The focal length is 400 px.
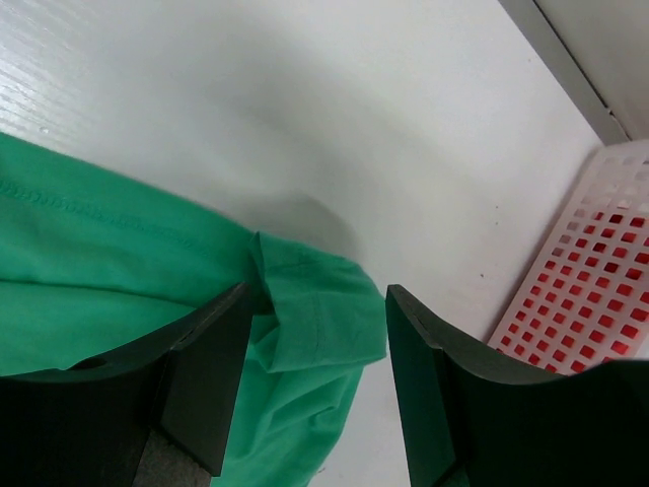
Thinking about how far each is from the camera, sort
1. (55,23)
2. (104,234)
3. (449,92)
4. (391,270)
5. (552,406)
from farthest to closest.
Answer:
(391,270)
(449,92)
(104,234)
(55,23)
(552,406)

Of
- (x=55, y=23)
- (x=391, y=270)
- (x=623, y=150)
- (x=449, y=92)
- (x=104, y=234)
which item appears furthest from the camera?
(x=623, y=150)

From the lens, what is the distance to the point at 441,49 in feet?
0.692

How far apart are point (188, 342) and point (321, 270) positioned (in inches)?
3.91

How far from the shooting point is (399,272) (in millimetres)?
247

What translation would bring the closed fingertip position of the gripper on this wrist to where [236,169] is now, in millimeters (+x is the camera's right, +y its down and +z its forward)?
(-38, -51, 31)

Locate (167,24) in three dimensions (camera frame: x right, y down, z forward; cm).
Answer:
(-6.3, -8.2, 15.0)

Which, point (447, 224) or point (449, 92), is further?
point (447, 224)

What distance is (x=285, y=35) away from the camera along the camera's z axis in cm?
17.2

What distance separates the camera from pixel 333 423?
24.2cm

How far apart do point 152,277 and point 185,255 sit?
0.64 inches

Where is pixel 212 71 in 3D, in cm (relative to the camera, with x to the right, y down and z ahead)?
(-5.0, -6.9, 16.3)

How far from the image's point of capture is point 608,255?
0.245 metres

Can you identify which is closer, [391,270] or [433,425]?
[433,425]

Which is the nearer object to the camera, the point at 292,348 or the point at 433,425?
the point at 433,425

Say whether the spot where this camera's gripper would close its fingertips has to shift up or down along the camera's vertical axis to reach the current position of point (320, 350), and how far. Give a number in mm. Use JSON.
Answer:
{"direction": "down", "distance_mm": 26}

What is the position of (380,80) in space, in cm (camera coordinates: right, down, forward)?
(2.4, -8.1, 20.0)

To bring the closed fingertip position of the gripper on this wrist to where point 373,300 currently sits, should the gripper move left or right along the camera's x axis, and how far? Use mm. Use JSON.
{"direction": "right", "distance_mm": 25}

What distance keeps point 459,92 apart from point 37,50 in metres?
0.197

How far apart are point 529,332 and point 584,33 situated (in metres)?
0.204

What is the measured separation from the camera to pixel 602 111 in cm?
31.5

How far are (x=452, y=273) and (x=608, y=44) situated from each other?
0.186m

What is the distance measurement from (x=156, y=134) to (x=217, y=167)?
0.028 metres

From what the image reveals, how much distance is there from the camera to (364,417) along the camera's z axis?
274 millimetres

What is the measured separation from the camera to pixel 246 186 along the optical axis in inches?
7.27

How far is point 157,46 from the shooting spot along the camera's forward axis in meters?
0.151

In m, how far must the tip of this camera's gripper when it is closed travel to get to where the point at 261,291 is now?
0.055
